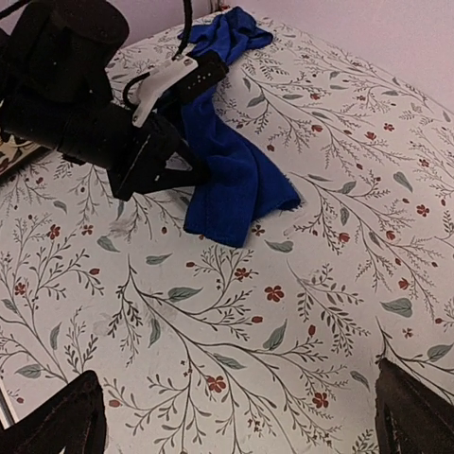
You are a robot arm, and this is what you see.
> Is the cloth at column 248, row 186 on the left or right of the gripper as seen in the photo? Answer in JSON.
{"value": "right"}
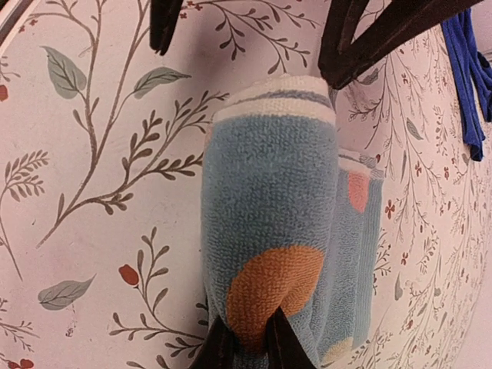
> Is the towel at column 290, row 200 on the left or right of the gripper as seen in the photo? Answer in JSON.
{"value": "right"}
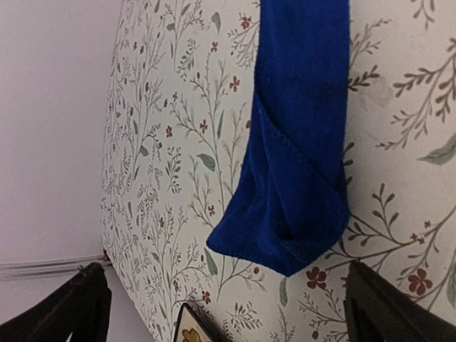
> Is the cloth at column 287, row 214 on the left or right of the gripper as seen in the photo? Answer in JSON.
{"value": "right"}
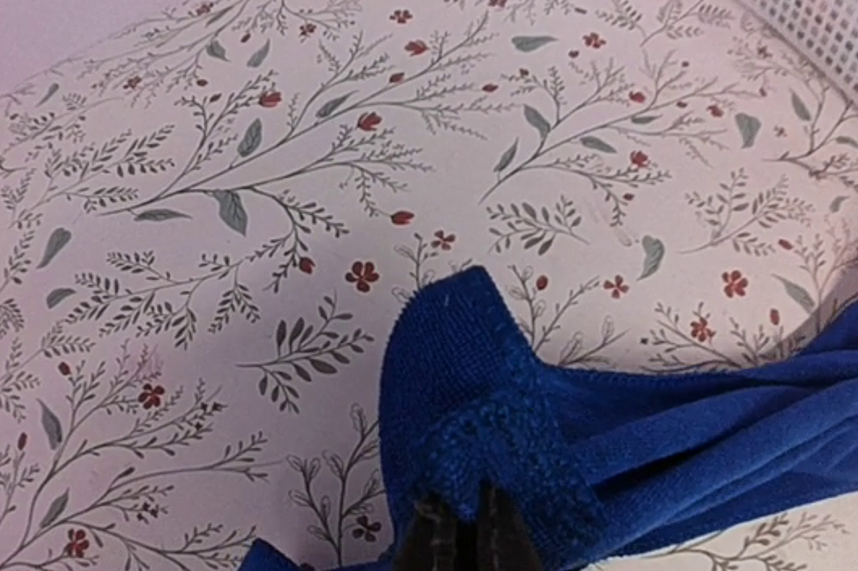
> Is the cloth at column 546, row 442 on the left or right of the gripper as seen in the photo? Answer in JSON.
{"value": "right"}
